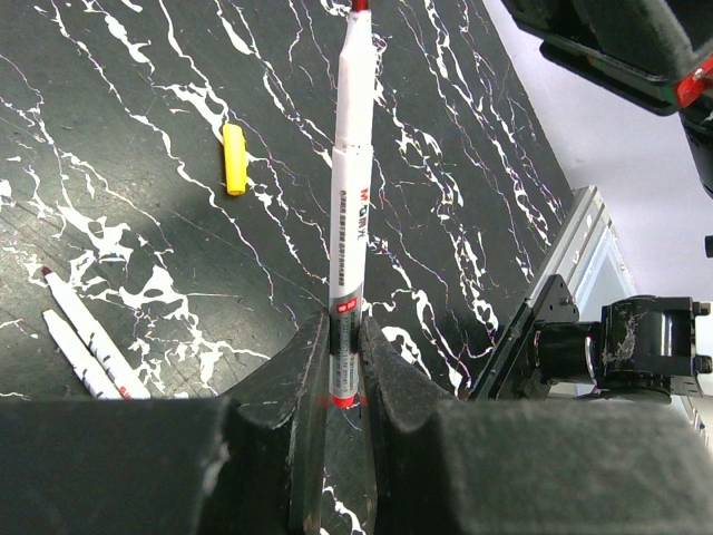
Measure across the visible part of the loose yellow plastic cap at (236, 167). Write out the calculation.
Actual size ≈ 4.4 cm
Opposite edges: (233, 124), (238, 194)
Apparent size = √((238 − 233)² + (194 − 124)²) = 70 px
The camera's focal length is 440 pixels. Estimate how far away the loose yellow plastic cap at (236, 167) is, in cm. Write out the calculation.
Depth = focal length × actual size / apparent size = 440 × 4.4 / 70 = 27.7 cm
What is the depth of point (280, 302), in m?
0.28
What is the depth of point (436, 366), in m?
0.37
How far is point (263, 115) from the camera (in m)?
0.29
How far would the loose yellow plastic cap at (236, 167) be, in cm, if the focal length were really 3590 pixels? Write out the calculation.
Depth = focal length × actual size / apparent size = 3590 × 4.4 / 70 = 225.7 cm
